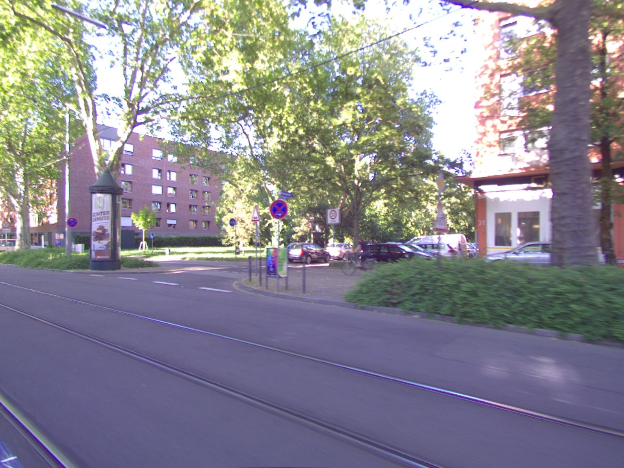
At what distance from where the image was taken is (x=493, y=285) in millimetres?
8019

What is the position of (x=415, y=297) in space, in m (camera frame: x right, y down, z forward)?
(2.21, 1.33, 8.56)

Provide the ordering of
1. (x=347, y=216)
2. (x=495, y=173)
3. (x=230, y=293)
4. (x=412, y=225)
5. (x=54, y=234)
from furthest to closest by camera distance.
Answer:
(x=412, y=225)
(x=54, y=234)
(x=347, y=216)
(x=495, y=173)
(x=230, y=293)

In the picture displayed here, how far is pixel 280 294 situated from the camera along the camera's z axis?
1082cm

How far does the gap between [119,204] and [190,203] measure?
57929mm

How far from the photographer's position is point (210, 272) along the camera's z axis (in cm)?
2013

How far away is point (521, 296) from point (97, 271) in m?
19.5

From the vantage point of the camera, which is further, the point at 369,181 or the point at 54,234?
the point at 54,234

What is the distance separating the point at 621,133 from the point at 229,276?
15.3 meters

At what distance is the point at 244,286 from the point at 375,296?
5433 mm

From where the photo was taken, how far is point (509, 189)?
20.1m

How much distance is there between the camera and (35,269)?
23316mm

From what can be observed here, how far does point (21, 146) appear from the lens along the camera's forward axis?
33.6 metres

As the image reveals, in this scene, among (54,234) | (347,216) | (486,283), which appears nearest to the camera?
(486,283)

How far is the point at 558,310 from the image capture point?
701cm

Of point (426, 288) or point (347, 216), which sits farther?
point (347, 216)

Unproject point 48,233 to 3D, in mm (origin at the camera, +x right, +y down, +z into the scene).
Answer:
(-41916, -131, 59128)

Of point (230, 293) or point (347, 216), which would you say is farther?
point (347, 216)

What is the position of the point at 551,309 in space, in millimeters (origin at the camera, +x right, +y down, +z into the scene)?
(4130, 1275, 7063)

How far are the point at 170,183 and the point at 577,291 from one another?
242 ft

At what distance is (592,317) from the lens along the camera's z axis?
6642 mm

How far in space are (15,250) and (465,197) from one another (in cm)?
4684

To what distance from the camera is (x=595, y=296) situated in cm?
689
